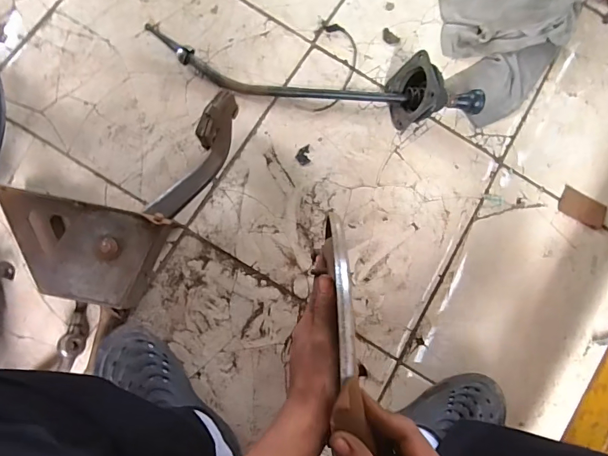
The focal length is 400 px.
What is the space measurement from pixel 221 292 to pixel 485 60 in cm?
60.9

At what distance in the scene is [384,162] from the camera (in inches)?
27.02

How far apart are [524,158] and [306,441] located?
624mm

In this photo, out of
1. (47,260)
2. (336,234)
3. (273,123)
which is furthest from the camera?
(273,123)

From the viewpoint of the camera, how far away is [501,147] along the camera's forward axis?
71.1 centimetres

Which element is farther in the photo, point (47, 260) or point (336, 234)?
point (47, 260)

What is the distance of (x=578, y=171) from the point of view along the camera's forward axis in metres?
0.71

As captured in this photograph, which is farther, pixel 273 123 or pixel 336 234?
pixel 273 123

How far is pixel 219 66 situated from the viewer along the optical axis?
664 mm

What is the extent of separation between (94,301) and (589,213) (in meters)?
0.82

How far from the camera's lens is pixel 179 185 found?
1.911 ft

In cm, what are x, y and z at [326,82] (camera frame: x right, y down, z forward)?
(3.9, -25.2, 68.8)

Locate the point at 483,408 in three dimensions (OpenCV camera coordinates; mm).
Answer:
(264, 265, 588)

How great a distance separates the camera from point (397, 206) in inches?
26.55

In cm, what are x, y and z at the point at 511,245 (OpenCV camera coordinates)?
(35.9, 3.0, 69.1)

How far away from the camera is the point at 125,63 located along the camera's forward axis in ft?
2.12

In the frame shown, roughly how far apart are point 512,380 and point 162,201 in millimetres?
615

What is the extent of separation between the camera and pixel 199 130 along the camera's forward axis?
55.5 centimetres

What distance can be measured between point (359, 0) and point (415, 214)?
39.5 centimetres

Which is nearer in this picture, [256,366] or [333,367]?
[333,367]

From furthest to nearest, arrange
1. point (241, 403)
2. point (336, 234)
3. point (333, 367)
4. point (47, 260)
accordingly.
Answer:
point (241, 403), point (47, 260), point (336, 234), point (333, 367)

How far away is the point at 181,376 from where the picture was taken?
1.813 ft

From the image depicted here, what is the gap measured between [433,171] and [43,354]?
2.216ft
